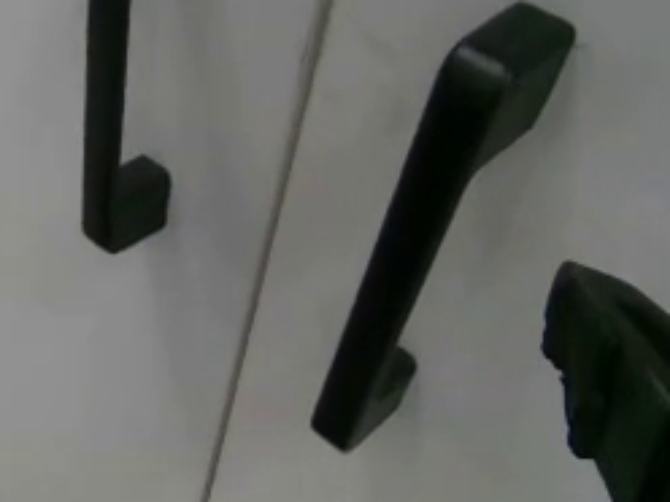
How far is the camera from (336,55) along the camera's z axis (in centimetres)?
17.3

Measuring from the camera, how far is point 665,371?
10.6 centimetres

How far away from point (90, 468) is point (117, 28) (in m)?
0.199

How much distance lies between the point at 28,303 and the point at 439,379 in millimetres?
165

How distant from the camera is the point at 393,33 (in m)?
0.164

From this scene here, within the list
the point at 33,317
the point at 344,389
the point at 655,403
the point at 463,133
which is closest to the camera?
the point at 655,403

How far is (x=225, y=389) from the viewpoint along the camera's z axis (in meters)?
0.245

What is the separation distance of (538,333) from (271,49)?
7.6 centimetres

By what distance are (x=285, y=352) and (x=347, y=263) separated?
3.7 centimetres

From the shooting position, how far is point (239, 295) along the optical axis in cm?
22.3

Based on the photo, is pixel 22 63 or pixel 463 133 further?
pixel 22 63

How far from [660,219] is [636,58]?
0.026m

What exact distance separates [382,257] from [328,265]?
0.146 feet

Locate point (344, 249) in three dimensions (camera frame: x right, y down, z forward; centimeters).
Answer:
(0.1, 0.0, 19.4)

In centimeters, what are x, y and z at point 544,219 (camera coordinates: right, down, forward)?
(3.5, -0.5, 16.3)

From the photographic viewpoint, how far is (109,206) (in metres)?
0.211

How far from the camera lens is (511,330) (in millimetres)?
177

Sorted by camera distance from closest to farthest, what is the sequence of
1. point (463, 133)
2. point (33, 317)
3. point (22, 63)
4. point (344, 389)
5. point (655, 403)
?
1. point (655, 403)
2. point (463, 133)
3. point (344, 389)
4. point (22, 63)
5. point (33, 317)

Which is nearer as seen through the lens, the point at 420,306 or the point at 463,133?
the point at 463,133

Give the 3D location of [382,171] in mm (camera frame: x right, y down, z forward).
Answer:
(8, -15, 179)

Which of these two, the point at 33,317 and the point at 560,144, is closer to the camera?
the point at 560,144

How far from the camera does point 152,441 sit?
0.931ft

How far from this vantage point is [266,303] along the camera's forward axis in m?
0.218
